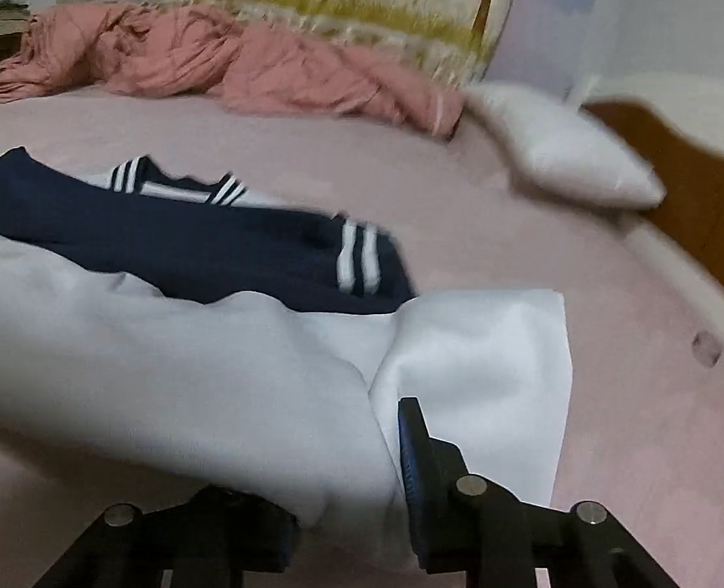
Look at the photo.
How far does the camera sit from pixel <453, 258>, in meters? 0.477
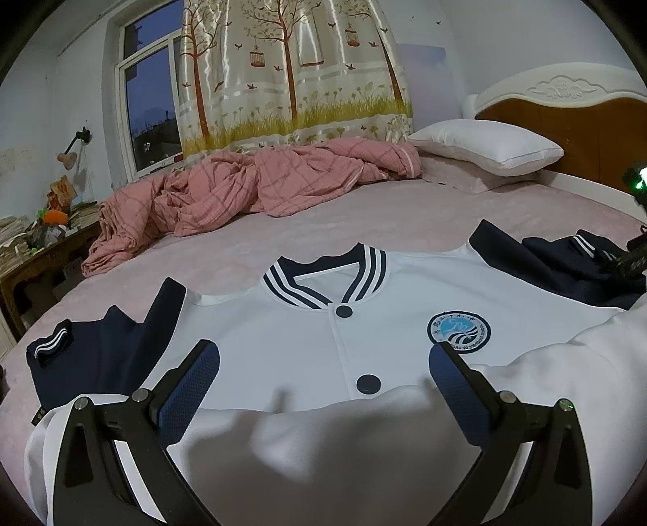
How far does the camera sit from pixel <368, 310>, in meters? 0.264
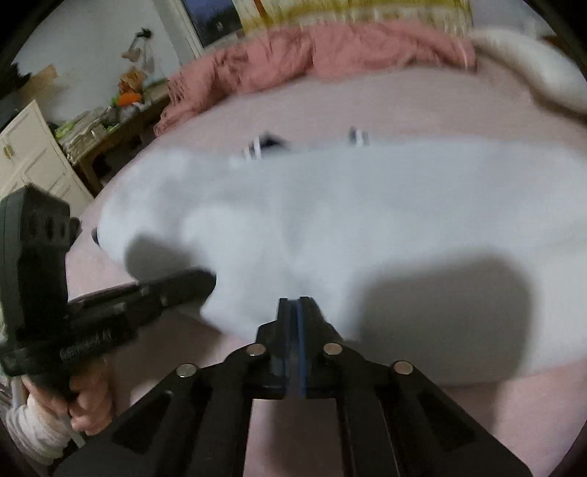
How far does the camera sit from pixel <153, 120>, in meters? 1.248
